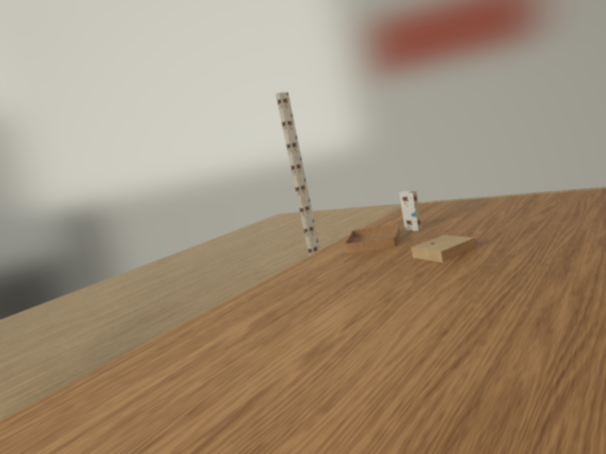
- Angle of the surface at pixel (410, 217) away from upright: 0 degrees
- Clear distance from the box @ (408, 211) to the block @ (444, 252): 16 centimetres
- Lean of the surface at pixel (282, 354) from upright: 90 degrees
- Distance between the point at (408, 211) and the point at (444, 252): 29 centimetres
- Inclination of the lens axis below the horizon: 10 degrees
